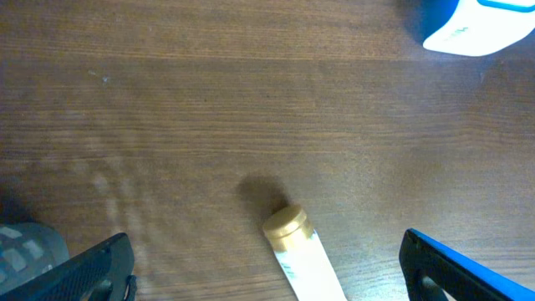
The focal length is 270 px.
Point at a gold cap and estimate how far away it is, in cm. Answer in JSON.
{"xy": [288, 229], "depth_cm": 26.1}
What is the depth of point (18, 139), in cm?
27.3
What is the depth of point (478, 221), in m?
0.341
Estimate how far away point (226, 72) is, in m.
0.295
